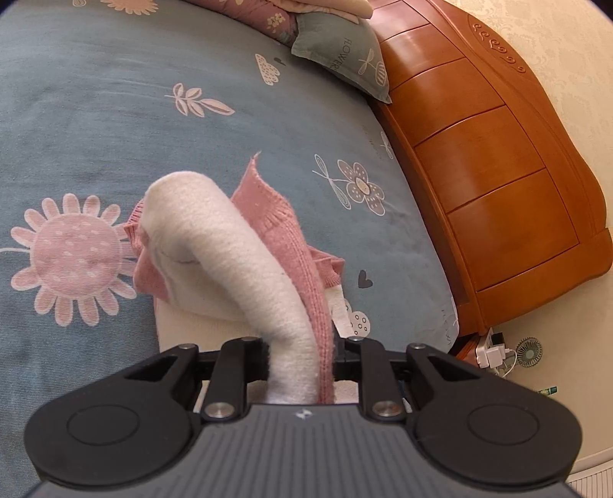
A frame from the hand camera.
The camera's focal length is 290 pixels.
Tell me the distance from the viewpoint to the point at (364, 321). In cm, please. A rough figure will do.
46 centimetres

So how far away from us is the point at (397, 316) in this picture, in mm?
541 millimetres

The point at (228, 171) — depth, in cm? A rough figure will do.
38 centimetres

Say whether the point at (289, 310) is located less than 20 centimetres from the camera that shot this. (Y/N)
Y

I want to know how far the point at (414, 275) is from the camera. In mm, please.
655 millimetres

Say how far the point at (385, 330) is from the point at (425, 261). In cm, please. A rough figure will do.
33 centimetres

